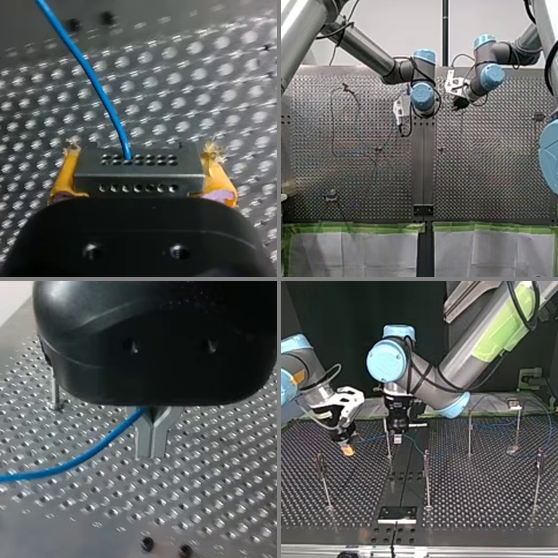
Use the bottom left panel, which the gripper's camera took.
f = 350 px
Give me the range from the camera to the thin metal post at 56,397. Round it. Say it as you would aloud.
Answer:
Thirty-nine centimetres.
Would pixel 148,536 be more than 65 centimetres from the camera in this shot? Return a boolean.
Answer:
False
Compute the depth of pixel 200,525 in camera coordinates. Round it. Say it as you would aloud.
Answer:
Thirty centimetres.
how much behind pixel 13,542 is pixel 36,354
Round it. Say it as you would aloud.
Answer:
Twenty-one centimetres.
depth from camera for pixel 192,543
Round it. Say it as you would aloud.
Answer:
Twenty-eight centimetres.
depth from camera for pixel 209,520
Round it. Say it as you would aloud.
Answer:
Thirty centimetres.
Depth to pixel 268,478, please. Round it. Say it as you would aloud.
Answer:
Thirty-five centimetres.
